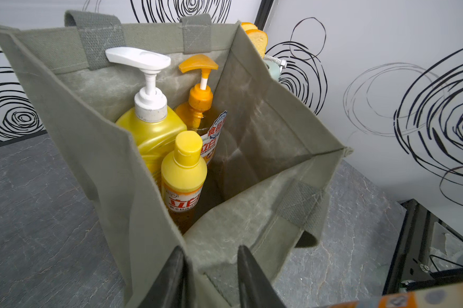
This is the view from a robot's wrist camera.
<question>Sorting the small orange yellow-capped bottle at pixel (183, 172) and the amber orange-pump bottle at pixel (200, 107) by pixel row counted from the top, largest first, which ends up first in the list: the amber orange-pump bottle at pixel (200, 107) or the small orange yellow-capped bottle at pixel (183, 172)?</question>
<answer>the small orange yellow-capped bottle</answer>
<question>Taking the yellow white-pump bottle at pixel (150, 129) as zero, is the gripper's sideways error toward the camera's left or right?</question>
<answer>right</answer>
